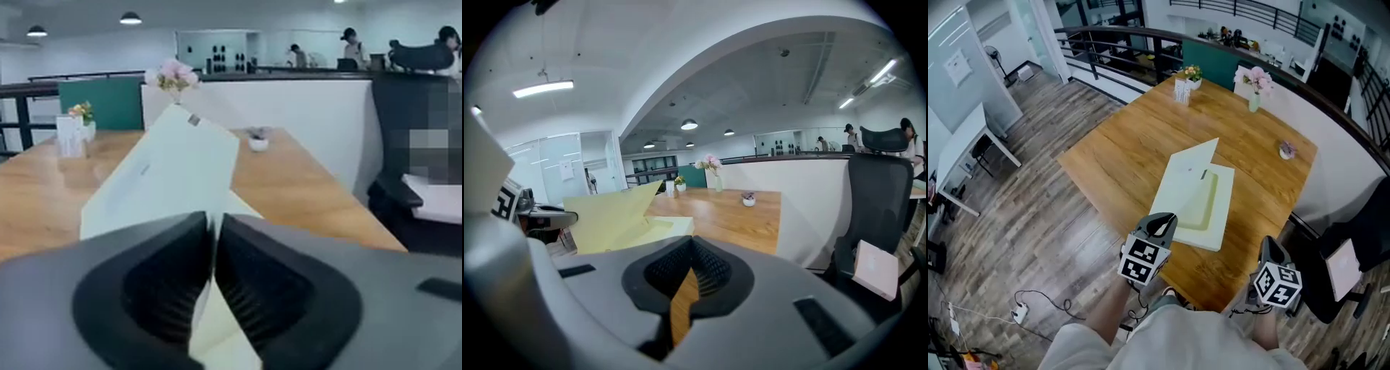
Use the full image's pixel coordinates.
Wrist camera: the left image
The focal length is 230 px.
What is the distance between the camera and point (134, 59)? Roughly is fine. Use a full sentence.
In this image, the depth of point (134, 59) is roughly 430 centimeters.
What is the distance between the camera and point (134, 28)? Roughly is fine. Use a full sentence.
In this image, the depth of point (134, 28) is roughly 397 centimeters.
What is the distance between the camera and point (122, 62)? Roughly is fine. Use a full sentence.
In this image, the depth of point (122, 62) is roughly 426 centimeters.
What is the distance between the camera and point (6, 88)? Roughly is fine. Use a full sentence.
In this image, the depth of point (6, 88) is roughly 86 centimeters.
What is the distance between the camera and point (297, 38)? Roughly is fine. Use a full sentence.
In this image, the depth of point (297, 38) is roughly 464 centimeters.
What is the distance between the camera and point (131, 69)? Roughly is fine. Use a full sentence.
In this image, the depth of point (131, 69) is roughly 439 centimeters.
